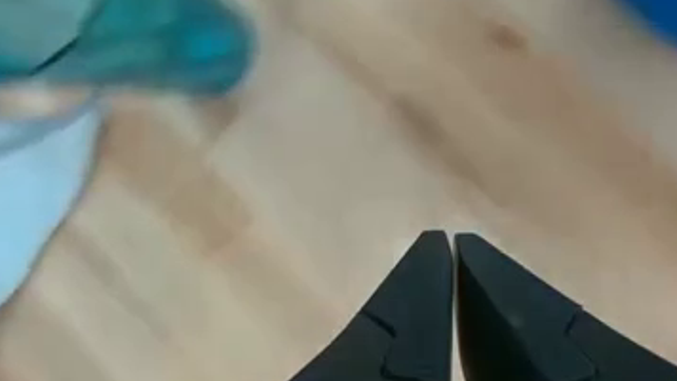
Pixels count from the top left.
Prompt: How far away does pixel (335, 63) sit from the point where this was shot? Roughly is fine.
Response: approximately 357 millimetres

Prompt: Looking at this photo, would you say pixel (537, 366) is nearer to the camera than pixel (478, 343)? Return a boolean.
Response: true

Prompt: Is the gap between the camera and pixel (46, 282) smaller than 870 millimetres? Return a boolean.
Response: true

Prompt: how about pixel (670, 216), is it farther than 600 millimetres from the camera
Return a boolean.
Response: false

Prompt: Can you tell how far pixel (251, 374) is from the camera? Roughly is fine.
Response: approximately 373 millimetres

